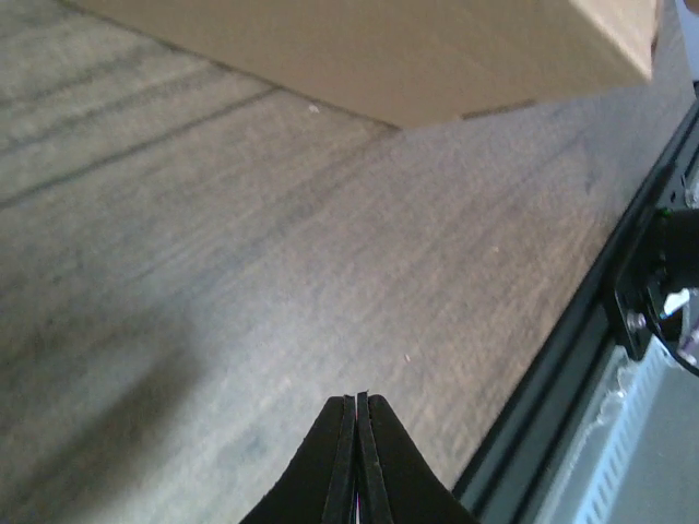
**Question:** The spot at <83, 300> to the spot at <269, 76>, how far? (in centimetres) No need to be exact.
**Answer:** 9

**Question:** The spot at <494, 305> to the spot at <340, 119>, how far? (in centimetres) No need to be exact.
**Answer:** 12

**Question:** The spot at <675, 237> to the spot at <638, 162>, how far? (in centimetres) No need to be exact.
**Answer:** 8

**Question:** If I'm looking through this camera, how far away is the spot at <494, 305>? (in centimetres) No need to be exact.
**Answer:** 21

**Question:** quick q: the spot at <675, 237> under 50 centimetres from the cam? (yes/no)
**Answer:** yes

